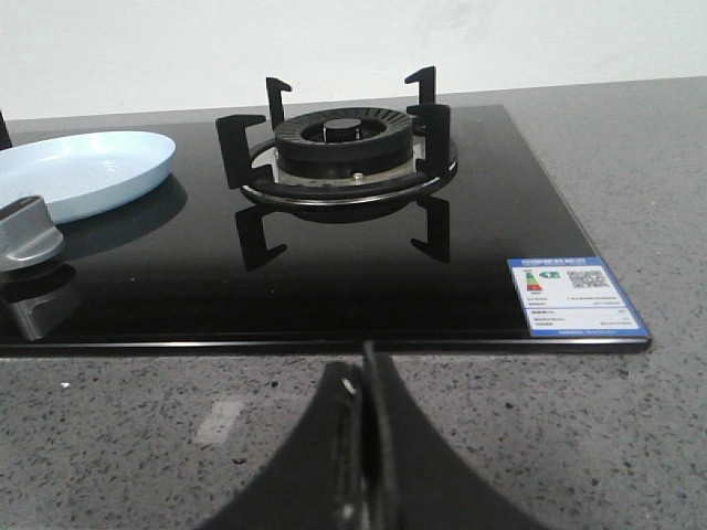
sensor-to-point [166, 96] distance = 71.8 centimeters.
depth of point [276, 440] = 19.9 centimeters.
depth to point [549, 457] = 18.3 centimeters.
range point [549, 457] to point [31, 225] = 28.7 centimeters.
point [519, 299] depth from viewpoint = 25.4 centimeters.
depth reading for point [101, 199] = 37.0 centimeters.
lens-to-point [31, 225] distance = 30.8 centimeters.
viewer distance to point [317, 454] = 7.8 centimeters.
